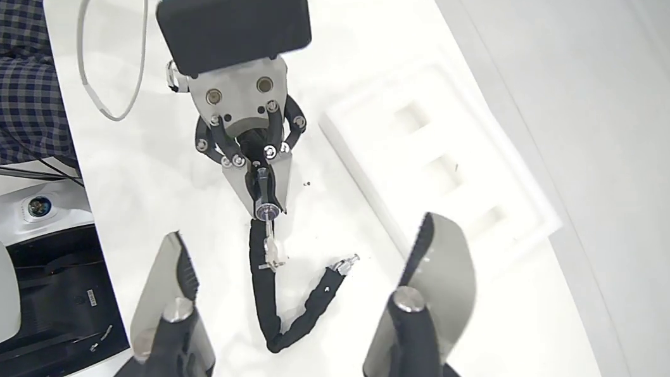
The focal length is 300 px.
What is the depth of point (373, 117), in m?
0.41
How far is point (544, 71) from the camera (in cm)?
119.6
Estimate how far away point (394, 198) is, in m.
0.40
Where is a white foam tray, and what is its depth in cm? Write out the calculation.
Pixel: (420, 142)
Edge pixels: (378, 76), (503, 270)
Size in pixels = √((503 − 378)² + (270 − 76)²) = 231 px
Actual size ≈ 32.4 cm
Distance from the camera = focal length × actual size / size in pixels = 300 × 32.4 / 231 = 42.1 cm
